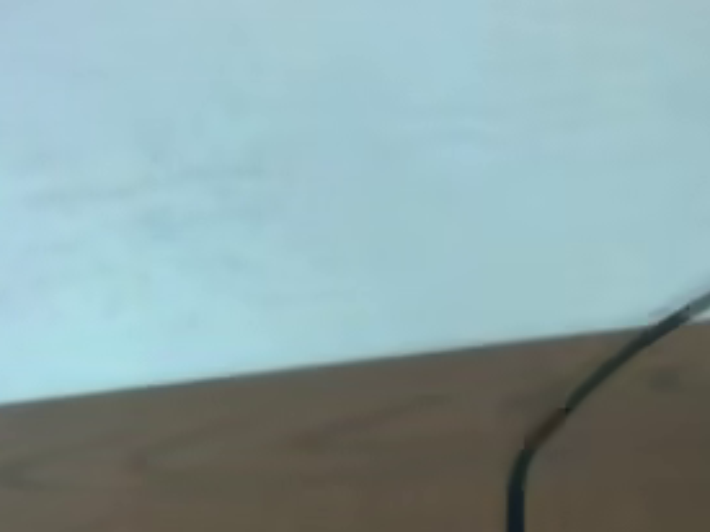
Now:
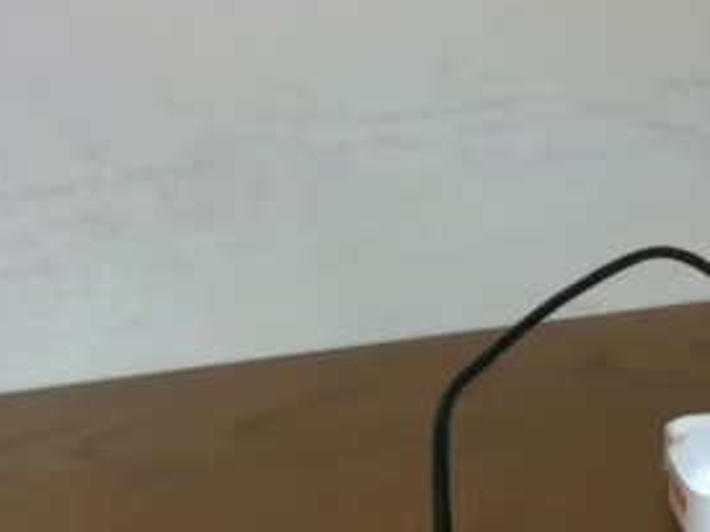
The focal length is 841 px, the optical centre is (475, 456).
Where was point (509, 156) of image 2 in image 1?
[580, 158]
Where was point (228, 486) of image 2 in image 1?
[283, 505]
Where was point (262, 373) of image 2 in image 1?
[319, 381]
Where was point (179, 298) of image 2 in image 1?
[236, 303]
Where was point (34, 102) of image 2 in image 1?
[93, 104]
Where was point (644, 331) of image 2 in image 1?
out of view
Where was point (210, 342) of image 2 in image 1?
[267, 348]
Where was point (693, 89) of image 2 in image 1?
out of view
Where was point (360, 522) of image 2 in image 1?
out of view
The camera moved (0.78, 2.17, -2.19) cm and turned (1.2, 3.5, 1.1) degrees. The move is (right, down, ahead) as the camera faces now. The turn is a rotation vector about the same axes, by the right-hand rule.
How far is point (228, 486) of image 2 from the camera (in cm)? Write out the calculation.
In image 1: (283, 505)
Lens distortion: small
With the camera's turn undone = (283, 505) rotated by (-1.2, -3.5, -1.1) degrees = (229, 528)
Shift in y = 528 − 486 = 42 px
Pixels from centre = 528 − 456 = 72 px
Depth = (focal length × move down − pixels from centre × move ahead) / shift = (841 × 2.17 − 72 × (-2.19)) / 42 = (1824.97 − (-157.68)) / 42 = 1982.65 / 42 = 47.2 cm
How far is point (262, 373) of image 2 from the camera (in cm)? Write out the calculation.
In image 1: (319, 381)
Lens distortion: small
With the camera's turn undone = (319, 381) rotated by (-1.2, -3.5, -1.1) degrees = (264, 401)
Shift in y = 401 − 373 = 28 px
Pixels from centre = 401 − 456 = -55 px
Depth = (focal length × move down − pixels from centre × move ahead) / shift = (841 × 2.17 − (-55) × (-2.19)) / 28 = (1824.97 − 120.45) / 28 = 1704.52 / 28 = 60.9 cm
